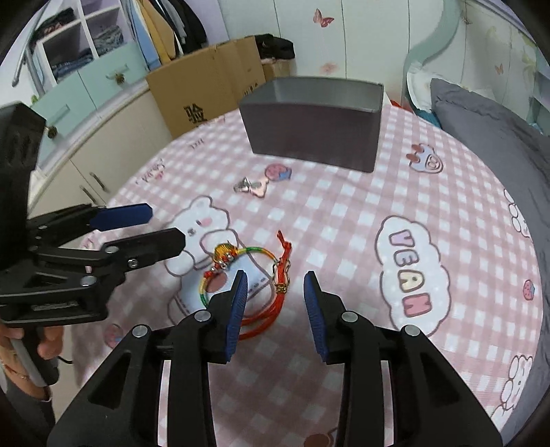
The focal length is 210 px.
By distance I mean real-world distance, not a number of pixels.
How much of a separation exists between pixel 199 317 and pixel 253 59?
3.371ft

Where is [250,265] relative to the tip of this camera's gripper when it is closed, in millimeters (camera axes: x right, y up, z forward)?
(-19, 5, 27)

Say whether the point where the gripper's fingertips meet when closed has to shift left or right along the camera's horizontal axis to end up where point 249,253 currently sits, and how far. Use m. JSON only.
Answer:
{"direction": "left", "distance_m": 0.020}

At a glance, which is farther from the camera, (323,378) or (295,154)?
(295,154)

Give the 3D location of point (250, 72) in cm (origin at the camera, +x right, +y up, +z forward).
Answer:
(-10.2, 65.4, 74.8)

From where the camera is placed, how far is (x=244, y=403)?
0.096 meters

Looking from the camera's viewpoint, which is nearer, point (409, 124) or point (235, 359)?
point (235, 359)

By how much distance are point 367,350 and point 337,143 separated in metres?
0.173

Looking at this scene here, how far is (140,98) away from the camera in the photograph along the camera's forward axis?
70.7cm

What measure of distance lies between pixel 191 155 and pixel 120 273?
0.730ft

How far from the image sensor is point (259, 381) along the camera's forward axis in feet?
0.343

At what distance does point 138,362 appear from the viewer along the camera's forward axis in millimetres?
45

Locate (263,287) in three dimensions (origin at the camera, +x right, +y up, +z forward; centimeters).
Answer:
(-0.8, -4.4, 14.4)

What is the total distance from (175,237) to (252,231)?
0.070m

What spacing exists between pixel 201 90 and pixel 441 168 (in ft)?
2.774

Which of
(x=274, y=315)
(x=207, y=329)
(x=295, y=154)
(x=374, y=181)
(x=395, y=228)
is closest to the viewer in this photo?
(x=207, y=329)

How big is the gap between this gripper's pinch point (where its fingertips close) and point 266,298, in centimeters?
1.9

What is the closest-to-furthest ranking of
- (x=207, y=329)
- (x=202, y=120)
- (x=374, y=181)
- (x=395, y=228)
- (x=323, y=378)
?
(x=207, y=329) < (x=323, y=378) < (x=395, y=228) < (x=374, y=181) < (x=202, y=120)

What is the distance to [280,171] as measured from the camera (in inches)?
8.36

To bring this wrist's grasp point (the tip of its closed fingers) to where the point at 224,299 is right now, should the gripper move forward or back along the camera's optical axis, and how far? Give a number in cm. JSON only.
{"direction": "back", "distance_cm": 4.1}

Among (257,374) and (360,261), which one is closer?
(257,374)

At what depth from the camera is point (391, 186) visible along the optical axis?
17.6 centimetres

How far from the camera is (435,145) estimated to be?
0.667 ft

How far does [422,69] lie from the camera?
0.760 m

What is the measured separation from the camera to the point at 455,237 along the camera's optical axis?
0.132m

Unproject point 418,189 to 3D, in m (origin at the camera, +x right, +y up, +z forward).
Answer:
(0.138, 0.033, 0.168)

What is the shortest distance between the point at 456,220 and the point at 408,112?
0.215 meters
